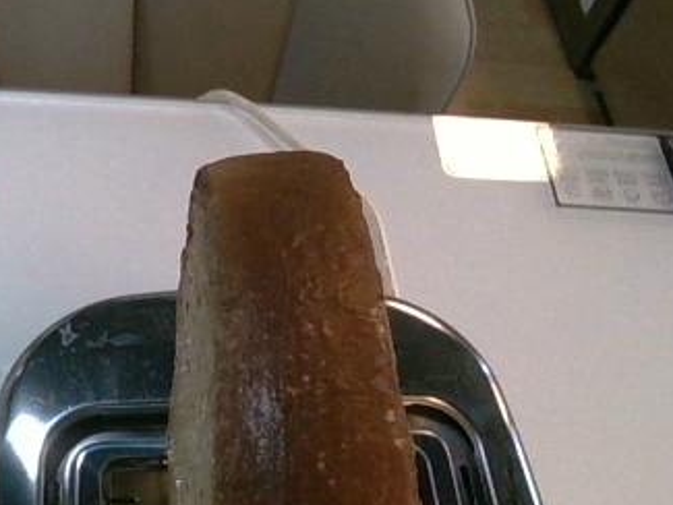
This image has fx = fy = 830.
Input: Using depth, how far is the point at (148,48) from the point at (375,396)? Tell me briefly.
Output: About 670mm.
Input: Estimate, in the real 3D scene, the distance from the bread at (293,468) to the point at (595,166). Tell me briefly.
Output: About 571mm.
